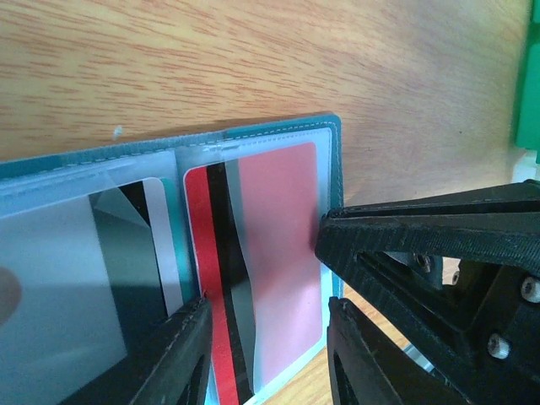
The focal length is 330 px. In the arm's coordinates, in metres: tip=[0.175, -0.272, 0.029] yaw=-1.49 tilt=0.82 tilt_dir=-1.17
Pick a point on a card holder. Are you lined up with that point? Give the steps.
Card holder: at (257, 185)
Going straight down, the gripper lands at: (225, 291)
Error right in the picture ~ 0.013 m
Error up in the picture ~ 0.034 m
Picture right, in the arm's axes = (cos(yaw), sin(yaw)) = (cos(-1.49), sin(-1.49)) = (0.081, -0.997)
Picture up, in the arm's axes = (-sin(yaw), cos(yaw)) = (0.997, 0.081)
Move = error right * picture right + error up * picture up = 0.013 * (0.081, -0.997) + 0.034 * (0.997, 0.081) = (0.035, -0.010) m
Target = tip + move = (0.175, -0.272) + (0.035, -0.010) = (0.210, -0.282) m
Distance to move = sqrt(0.035**2 + (-0.010)**2) = 0.036 m
Lined up (within 0.02 m)? 0.036 >= 0.02, so no
